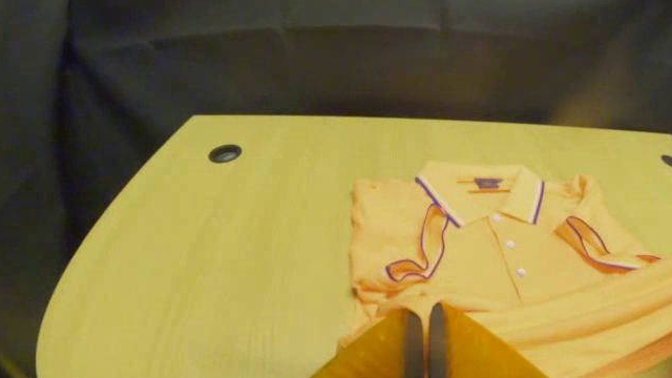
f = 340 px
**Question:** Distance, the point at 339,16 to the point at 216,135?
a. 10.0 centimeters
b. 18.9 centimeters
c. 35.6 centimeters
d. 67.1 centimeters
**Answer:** c

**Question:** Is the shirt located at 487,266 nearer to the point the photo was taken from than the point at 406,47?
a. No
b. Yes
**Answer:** b

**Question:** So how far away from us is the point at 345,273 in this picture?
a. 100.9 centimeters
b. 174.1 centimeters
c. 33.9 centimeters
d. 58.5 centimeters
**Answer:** c

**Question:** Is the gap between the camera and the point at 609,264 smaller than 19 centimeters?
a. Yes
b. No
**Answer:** b

